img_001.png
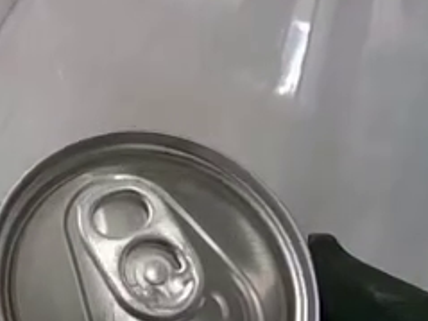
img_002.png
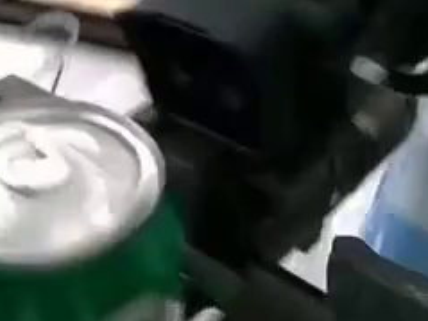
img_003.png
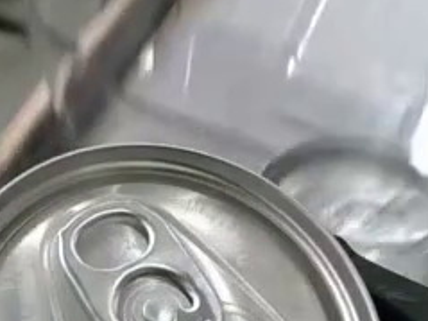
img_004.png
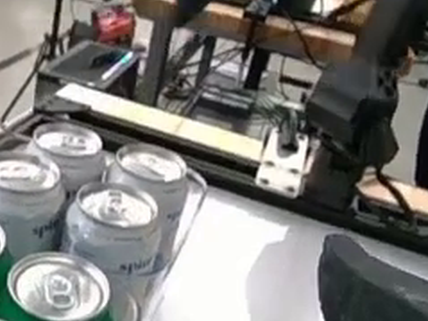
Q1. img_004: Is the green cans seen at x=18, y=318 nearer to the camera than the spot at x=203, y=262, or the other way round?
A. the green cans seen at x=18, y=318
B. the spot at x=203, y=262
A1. A.

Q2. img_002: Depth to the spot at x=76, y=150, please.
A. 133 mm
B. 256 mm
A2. A.

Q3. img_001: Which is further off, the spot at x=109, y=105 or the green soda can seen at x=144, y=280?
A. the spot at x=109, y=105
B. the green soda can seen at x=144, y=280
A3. A.

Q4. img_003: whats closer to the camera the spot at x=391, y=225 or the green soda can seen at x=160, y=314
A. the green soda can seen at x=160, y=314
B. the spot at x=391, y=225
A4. A.

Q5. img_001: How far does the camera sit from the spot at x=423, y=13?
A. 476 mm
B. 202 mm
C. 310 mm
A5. C.

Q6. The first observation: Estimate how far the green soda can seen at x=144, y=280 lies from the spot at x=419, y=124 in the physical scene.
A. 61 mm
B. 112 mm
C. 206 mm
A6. C.

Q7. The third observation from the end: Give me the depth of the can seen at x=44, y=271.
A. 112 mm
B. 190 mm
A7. A.

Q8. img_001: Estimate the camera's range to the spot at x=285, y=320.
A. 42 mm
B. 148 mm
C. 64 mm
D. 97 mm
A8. D.

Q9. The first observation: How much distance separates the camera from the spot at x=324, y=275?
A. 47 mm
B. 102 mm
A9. B.

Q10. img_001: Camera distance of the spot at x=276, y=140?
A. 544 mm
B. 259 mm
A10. B.

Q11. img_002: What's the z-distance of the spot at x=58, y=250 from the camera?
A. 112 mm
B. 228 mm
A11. A.

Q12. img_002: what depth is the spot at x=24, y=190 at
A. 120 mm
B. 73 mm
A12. A.

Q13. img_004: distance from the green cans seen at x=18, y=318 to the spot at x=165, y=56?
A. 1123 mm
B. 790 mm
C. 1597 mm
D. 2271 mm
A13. C.

